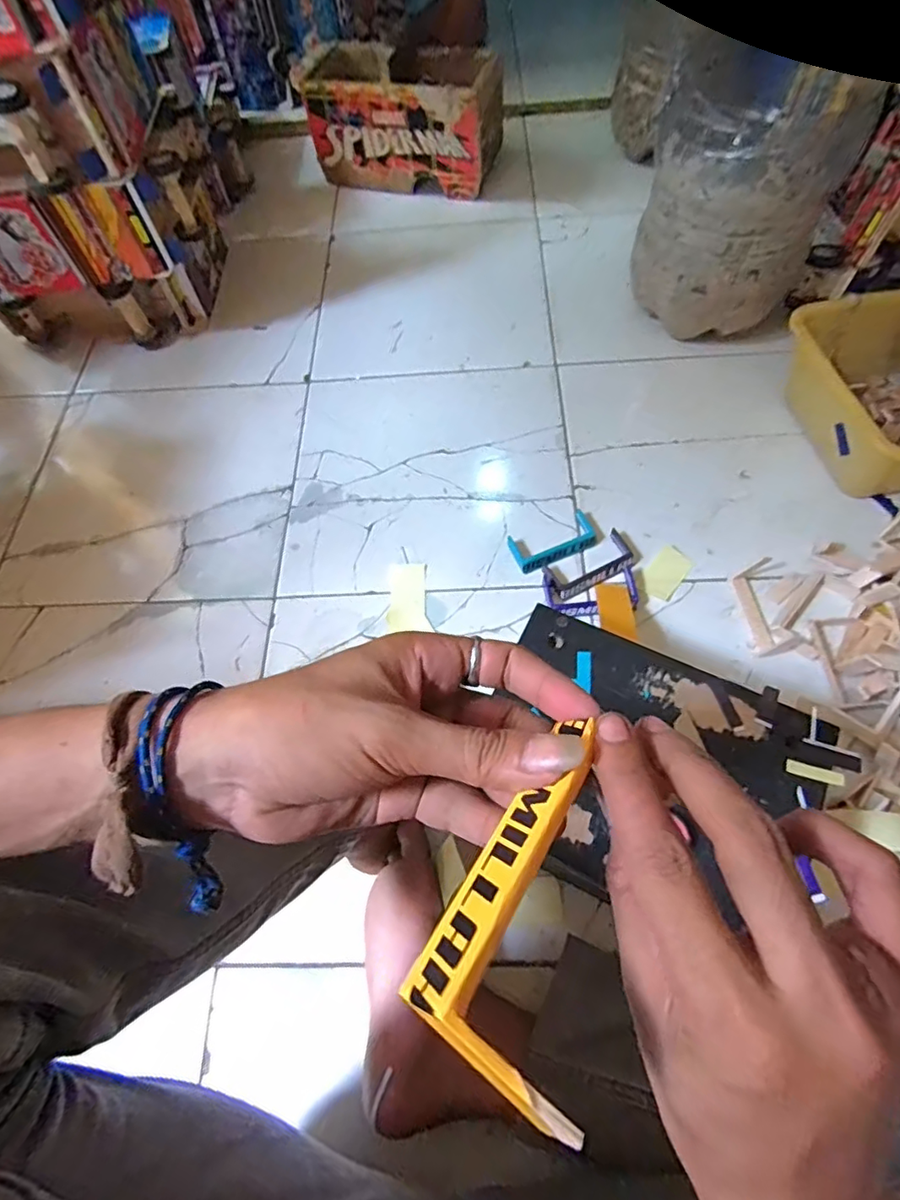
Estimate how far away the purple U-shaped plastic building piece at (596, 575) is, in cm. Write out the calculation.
Opposite edges: (544, 595), (629, 546)
True span ≈ 12.2 cm
Span in the image = sqrt((629 - 544)^2 + (595 - 546)^2) = 98 px
Focal length ≈ 560 px
Distance from the camera = focal length * true span / span in the image = 560 * 12.2 / 98 = 69.7 cm
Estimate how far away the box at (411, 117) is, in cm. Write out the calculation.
Opposite edges: (306, 120), (504, 120)
True span ≈ 37.8 cm
Span in the image = 504 - 306 = 198 px
Distance from the camera = focal length * true span / span in the image = 560 * 37.8 / 198 = 106.9 cm
